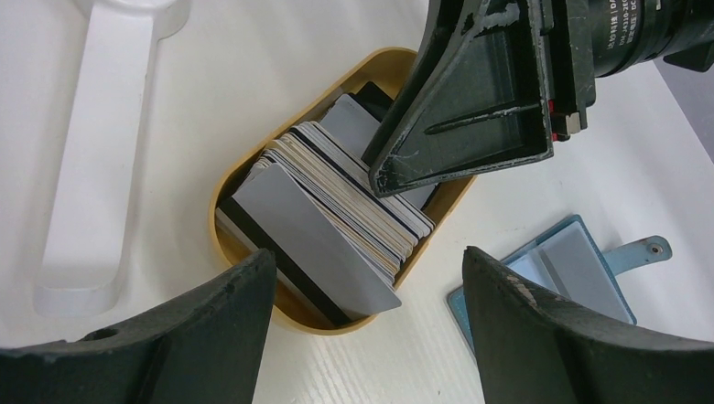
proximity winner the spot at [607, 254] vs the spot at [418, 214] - the spot at [418, 214]
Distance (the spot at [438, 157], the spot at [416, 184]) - 15 millimeters
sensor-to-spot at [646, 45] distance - 169 millimeters
